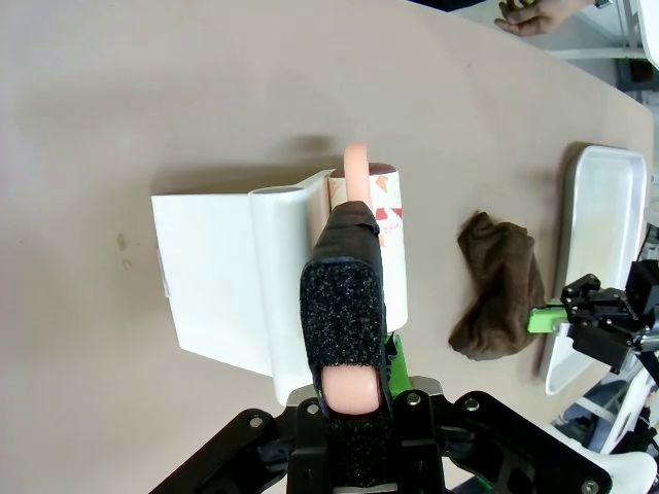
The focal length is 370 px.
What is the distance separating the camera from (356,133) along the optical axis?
0.255 m

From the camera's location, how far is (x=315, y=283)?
0.087 m

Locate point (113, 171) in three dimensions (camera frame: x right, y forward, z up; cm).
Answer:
(-13.2, 18.8, 5.6)

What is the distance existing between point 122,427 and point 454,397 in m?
0.349

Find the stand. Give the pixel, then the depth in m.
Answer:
(221, 287), 0.195 m

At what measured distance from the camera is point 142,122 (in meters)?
0.188

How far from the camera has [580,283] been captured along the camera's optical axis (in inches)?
12.22

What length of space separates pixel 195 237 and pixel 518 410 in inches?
21.15

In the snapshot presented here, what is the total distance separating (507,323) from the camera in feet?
1.030

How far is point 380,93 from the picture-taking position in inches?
10.00

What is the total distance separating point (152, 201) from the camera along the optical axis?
20.3 centimetres

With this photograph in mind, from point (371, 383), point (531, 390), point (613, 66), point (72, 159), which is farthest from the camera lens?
point (613, 66)

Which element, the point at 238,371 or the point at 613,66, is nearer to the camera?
the point at 238,371

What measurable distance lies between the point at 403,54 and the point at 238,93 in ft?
0.436

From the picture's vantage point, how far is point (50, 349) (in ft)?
0.630

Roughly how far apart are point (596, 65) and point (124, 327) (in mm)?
2980

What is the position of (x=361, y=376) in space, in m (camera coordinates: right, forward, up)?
(0.006, 0.093, -0.029)

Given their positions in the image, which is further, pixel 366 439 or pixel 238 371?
pixel 238 371

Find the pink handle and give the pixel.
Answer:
(355, 170)
